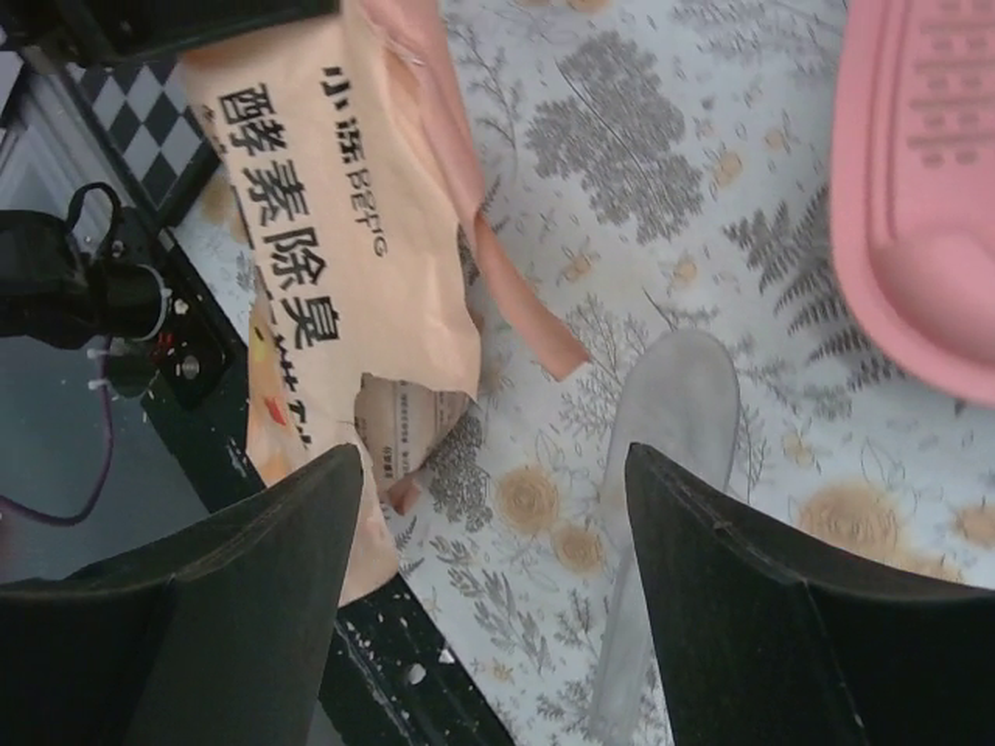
sideways offset the bag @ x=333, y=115 vs gripper
I need it in m. Left: 0.057 m
Which direction, left or right, aligns the end effector with the large pink plastic litter box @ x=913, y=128? Right
How far away from the viewer does the bag sit? I need it in m. ~0.214 m
how much further does the gripper need to advance to be level with the large pink plastic litter box
I need it in m. ~0.123 m
